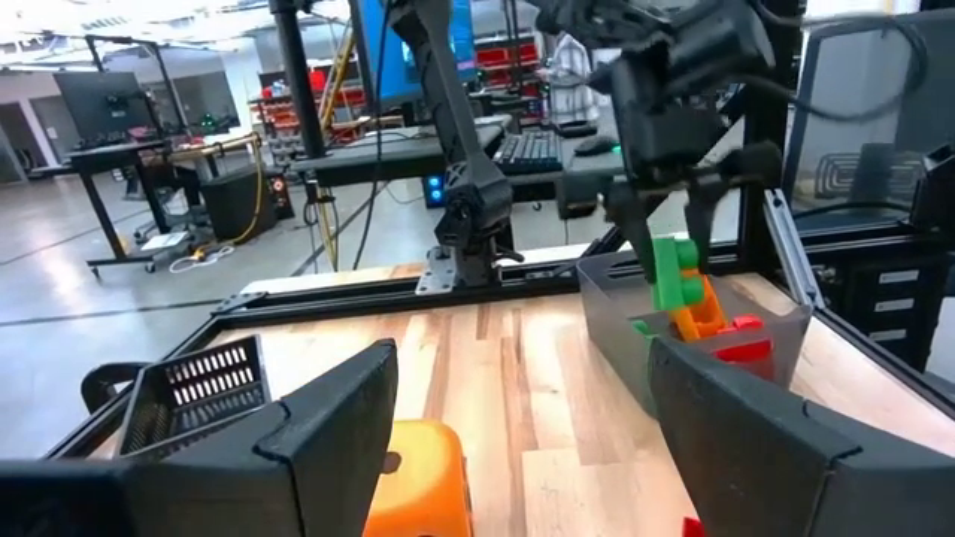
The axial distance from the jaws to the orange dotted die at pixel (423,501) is 10 cm.
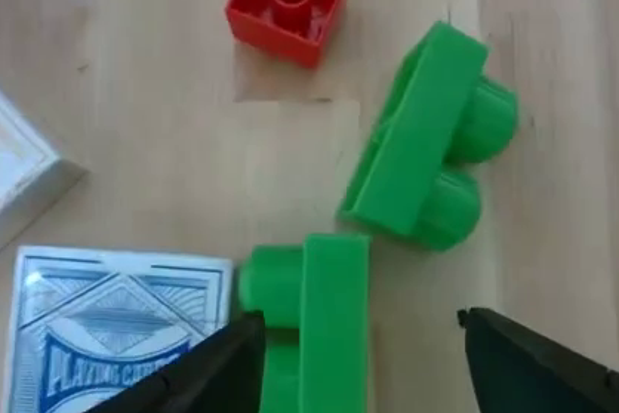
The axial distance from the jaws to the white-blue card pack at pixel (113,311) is 3 cm.
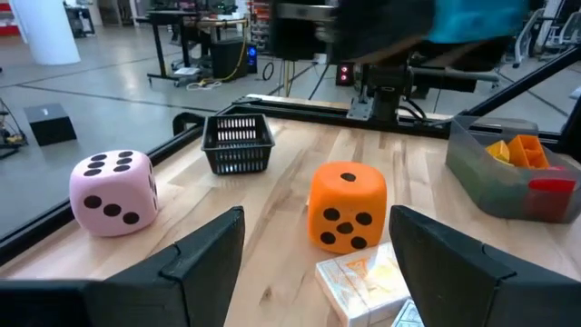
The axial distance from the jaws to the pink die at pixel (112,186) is 19 cm.
